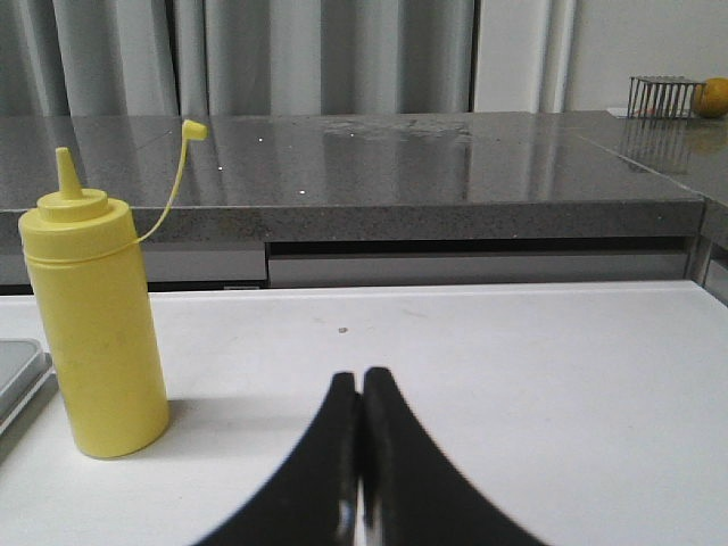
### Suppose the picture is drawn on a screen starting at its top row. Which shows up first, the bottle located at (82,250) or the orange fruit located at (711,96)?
the orange fruit

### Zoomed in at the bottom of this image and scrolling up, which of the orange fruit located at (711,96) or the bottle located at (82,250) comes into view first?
the bottle

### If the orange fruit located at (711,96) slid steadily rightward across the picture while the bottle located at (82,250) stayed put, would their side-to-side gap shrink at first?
no

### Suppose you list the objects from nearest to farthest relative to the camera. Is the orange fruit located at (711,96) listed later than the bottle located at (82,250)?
yes

